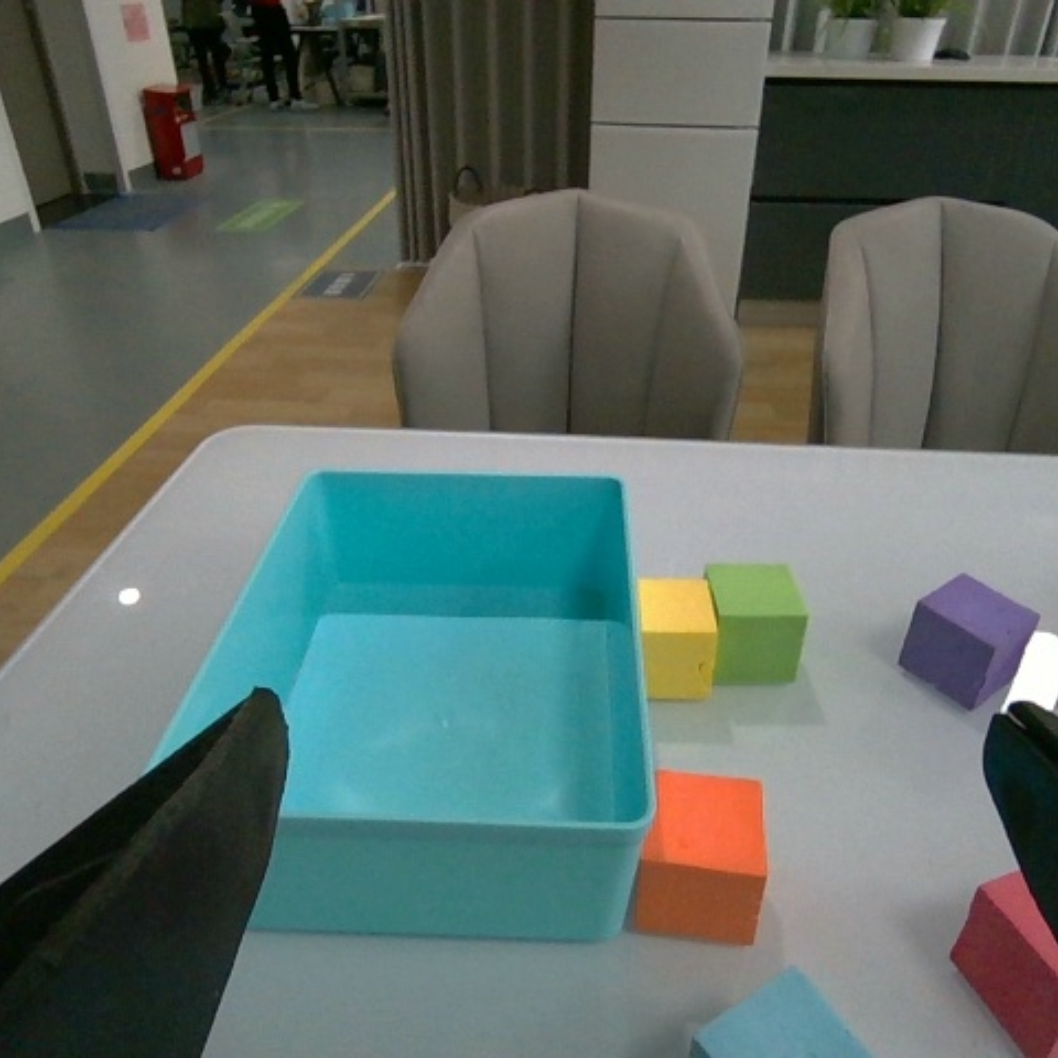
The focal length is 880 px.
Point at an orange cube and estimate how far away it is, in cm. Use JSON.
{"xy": [704, 851], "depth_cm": 41.8}
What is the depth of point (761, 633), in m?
0.580
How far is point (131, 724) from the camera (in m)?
0.571
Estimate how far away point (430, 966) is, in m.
0.431
